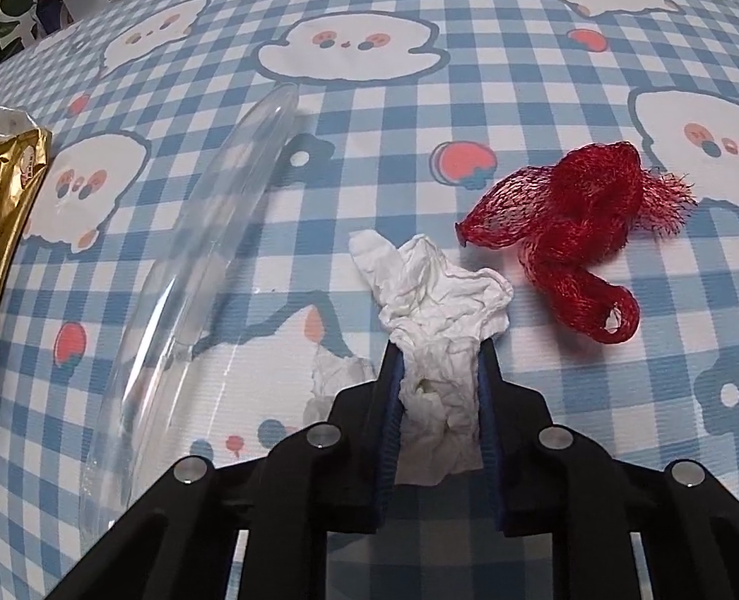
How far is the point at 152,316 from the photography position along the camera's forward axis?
16.0 centimetres

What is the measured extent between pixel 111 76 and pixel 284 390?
27.6 centimetres

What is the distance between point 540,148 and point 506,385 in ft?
0.354

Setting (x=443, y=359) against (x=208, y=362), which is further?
(x=208, y=362)

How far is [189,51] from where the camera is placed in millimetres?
238

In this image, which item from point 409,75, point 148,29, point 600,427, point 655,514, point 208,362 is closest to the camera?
point 655,514

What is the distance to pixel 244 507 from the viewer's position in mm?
73

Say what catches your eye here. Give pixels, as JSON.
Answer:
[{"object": "red mesh net", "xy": [568, 232]}, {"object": "clear plastic sleeve", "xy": [208, 268]}]

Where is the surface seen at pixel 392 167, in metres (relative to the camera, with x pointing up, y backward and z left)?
(0.052, -0.166, -0.008)

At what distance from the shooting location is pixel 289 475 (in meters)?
0.072

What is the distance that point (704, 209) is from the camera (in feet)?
0.436

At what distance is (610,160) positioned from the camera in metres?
0.129

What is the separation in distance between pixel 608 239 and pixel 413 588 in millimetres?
121

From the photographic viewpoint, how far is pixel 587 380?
12.1 cm

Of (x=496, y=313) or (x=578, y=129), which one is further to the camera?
(x=578, y=129)

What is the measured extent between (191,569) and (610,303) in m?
0.110

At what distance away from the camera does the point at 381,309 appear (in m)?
0.143

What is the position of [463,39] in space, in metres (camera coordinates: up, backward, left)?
(0.136, -0.194, -0.045)
